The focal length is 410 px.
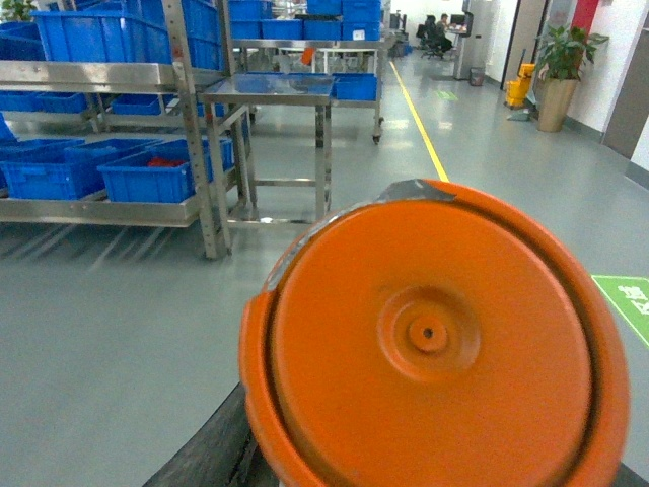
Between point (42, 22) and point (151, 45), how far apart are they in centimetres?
34.4

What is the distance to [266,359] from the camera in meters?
0.07

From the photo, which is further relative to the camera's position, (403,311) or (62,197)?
(62,197)

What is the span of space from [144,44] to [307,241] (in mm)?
1771

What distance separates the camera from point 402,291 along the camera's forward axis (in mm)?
77

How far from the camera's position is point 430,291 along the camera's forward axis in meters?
0.08

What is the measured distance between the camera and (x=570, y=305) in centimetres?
6.8

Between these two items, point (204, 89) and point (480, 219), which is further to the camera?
point (204, 89)

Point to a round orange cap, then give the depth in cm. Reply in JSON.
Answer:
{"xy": [431, 340], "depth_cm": 7.4}

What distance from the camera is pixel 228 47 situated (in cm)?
208.1

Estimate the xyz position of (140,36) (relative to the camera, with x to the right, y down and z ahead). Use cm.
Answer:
(-70.3, -79.4, 148.3)

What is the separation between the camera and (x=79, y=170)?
180.7cm

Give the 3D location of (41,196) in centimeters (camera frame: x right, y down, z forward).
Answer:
(-129.8, -25.1, 180.5)

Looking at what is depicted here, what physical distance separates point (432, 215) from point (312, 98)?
5.585 ft

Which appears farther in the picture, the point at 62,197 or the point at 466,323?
the point at 62,197

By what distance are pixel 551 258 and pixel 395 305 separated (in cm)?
2.8

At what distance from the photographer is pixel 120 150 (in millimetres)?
2127

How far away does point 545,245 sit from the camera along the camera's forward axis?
0.226 ft
